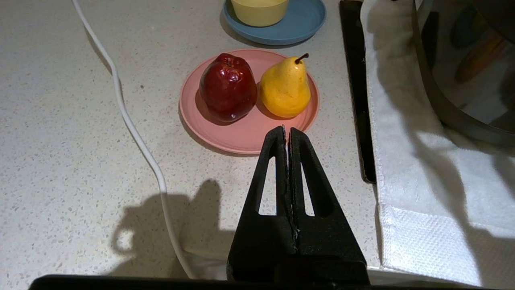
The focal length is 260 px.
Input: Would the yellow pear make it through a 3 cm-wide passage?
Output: nope
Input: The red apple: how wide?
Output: Just about 6.9 cm.
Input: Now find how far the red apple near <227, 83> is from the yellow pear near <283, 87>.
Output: Close to 7.2 cm.
